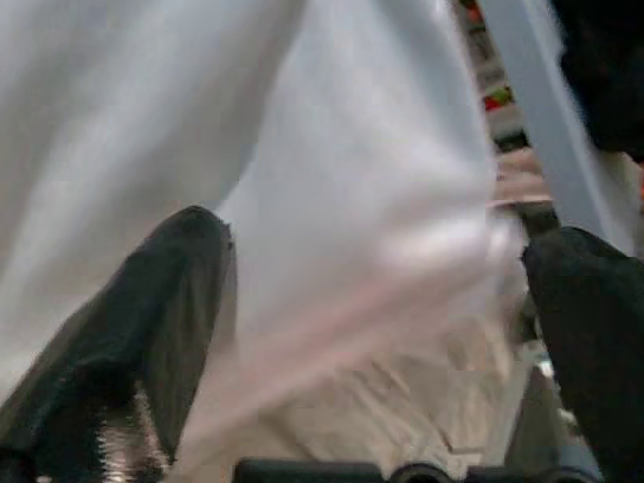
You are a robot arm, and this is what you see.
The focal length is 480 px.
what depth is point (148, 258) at 2.9 inches.
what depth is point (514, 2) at 17.6 inches.
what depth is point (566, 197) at 19.6 inches.
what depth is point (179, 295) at 2.7 inches.
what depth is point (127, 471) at 2.5 inches.
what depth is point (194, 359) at 3.2 inches.
